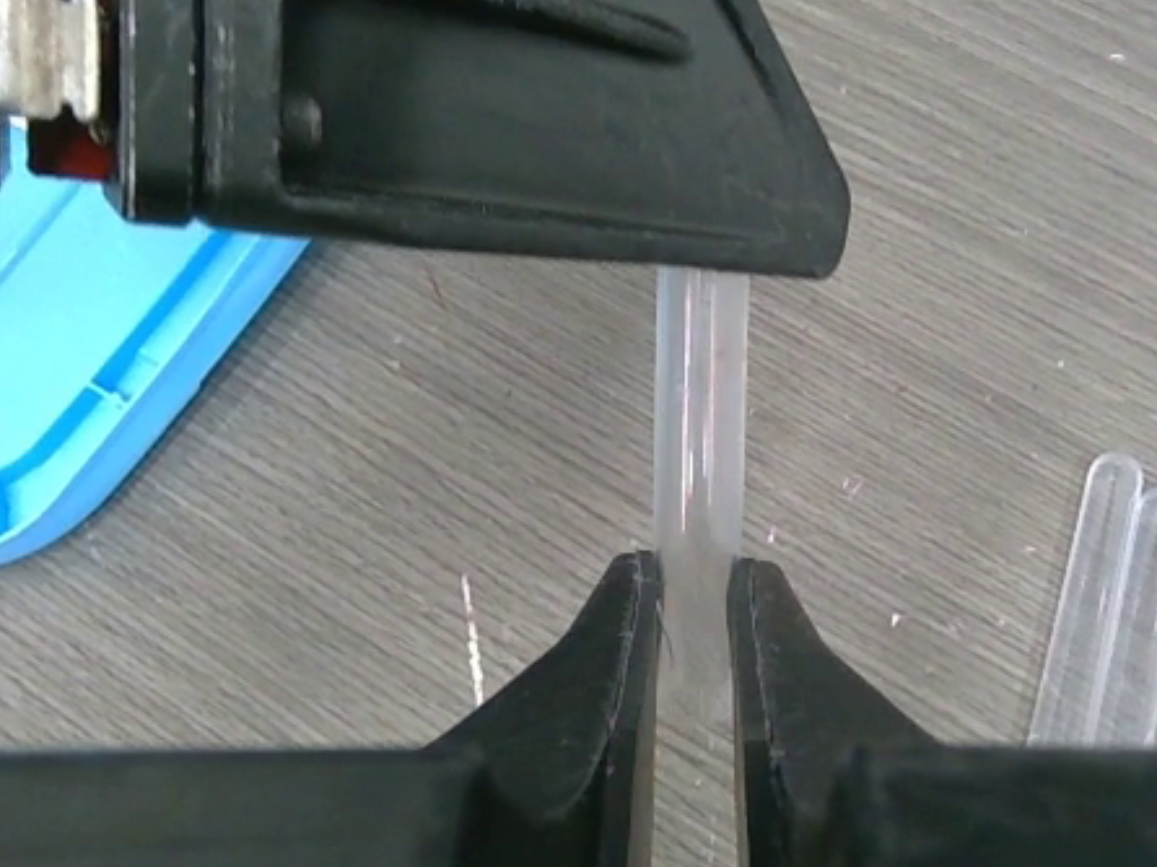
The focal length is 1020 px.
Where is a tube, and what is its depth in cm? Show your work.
Location: (701, 395)
Edge pixels: (654, 488), (743, 490)
Apparent size = √((743 − 654)² + (490 − 488)²) = 89 px
Physical size ≈ 1.4 cm
Depth = focal length × physical size ÷ apparent size = 1020 × 1.4 ÷ 89 = 16.0 cm
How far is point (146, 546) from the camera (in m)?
0.25
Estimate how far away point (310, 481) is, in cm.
25.0
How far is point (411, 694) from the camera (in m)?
0.23
